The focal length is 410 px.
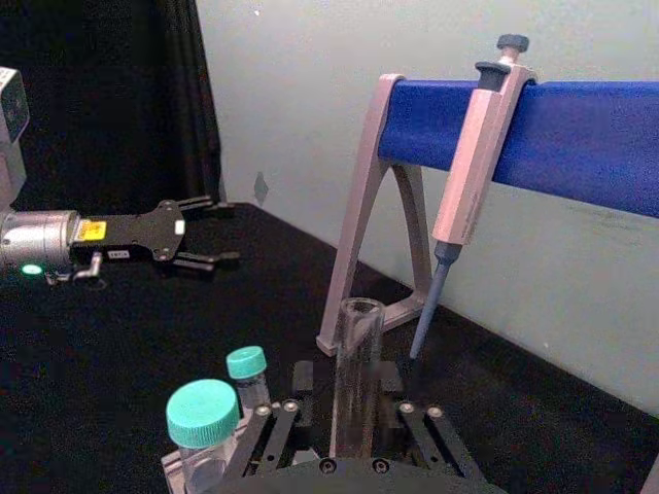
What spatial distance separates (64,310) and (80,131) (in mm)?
509

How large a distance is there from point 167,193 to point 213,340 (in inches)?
26.16

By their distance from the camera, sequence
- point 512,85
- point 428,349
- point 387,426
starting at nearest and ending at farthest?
1. point 387,426
2. point 512,85
3. point 428,349

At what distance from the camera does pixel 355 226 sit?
0.396 metres

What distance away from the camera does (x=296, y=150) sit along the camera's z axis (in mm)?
729

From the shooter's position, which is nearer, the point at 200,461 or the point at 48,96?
the point at 200,461

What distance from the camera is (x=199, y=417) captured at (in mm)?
190

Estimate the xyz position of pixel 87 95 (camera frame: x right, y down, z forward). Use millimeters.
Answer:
(-507, -322, 848)

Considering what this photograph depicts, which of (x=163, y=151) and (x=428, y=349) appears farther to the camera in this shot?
(x=163, y=151)

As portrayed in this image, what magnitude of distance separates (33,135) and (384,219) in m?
0.740

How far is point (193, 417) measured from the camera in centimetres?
19.0

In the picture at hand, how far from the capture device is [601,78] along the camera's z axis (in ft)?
1.062

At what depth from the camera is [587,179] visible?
23.4 centimetres

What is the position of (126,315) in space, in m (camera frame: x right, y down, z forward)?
(-0.253, 0.086, 0.507)

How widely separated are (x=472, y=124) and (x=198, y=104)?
2.799 feet

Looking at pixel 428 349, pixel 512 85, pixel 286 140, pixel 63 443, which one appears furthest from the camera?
pixel 286 140

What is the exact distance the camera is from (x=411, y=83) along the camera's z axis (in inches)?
13.49

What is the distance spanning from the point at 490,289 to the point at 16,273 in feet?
1.560

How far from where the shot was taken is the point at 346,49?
557mm

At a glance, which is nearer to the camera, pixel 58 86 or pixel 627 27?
pixel 627 27

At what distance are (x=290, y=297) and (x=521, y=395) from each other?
0.294m

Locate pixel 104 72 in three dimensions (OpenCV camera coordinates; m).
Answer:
(-0.473, -0.372, 0.853)

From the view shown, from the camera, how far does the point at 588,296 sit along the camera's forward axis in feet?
1.218
